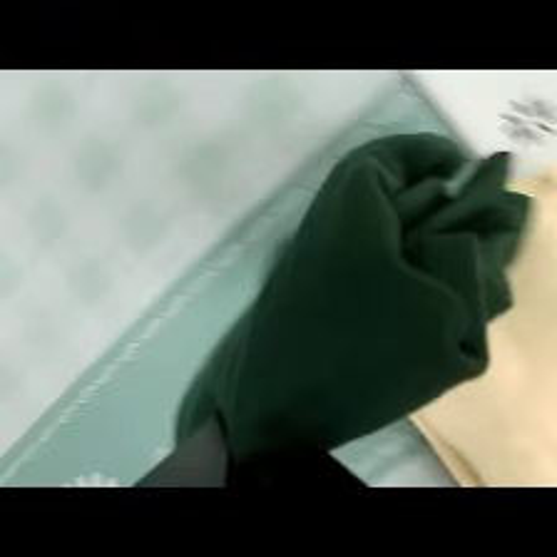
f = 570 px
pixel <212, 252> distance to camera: 53.8 cm
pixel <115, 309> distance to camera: 58.1 cm
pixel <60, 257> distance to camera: 59.1 cm
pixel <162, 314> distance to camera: 56.5 cm
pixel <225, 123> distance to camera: 51.7 cm
